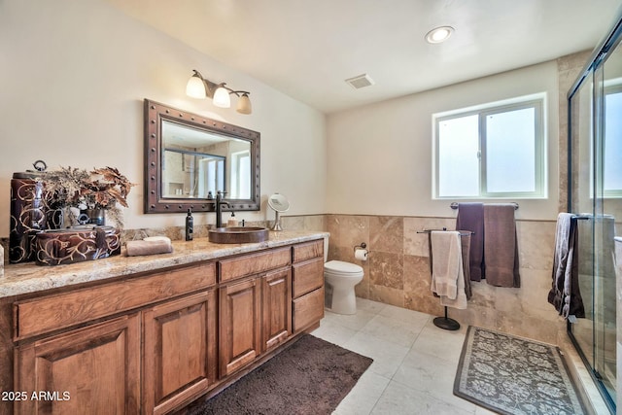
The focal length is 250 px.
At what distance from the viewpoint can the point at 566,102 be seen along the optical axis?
2.02 metres

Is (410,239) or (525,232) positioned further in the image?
(410,239)

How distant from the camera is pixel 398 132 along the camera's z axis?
111 inches

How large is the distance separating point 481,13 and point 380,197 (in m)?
1.77

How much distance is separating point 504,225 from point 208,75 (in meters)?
2.80

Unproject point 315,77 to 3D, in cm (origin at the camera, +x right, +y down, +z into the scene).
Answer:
(4, -123, 239)

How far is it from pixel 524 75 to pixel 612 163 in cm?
112

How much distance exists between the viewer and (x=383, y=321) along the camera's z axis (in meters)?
2.49

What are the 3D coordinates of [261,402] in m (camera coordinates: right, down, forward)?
(-0.28, 1.13, 1.46)

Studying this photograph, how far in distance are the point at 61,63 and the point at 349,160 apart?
260 centimetres

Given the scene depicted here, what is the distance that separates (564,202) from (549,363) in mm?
1221

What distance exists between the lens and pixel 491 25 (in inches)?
65.8

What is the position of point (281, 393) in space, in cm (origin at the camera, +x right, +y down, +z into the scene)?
(-18, 113, 153)

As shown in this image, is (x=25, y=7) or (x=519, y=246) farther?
(x=519, y=246)

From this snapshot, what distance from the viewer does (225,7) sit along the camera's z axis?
1.53 m

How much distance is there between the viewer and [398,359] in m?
1.89

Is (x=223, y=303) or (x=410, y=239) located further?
(x=410, y=239)

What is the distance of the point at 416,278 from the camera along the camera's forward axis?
2.70 metres

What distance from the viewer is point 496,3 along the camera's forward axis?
1.49 metres

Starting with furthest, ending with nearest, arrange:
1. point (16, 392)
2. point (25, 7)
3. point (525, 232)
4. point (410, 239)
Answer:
point (410, 239) > point (525, 232) > point (25, 7) > point (16, 392)

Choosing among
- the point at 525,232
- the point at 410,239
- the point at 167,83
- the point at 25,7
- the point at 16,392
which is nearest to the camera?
the point at 16,392

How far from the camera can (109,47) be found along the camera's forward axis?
5.02ft

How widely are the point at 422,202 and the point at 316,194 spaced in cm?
124
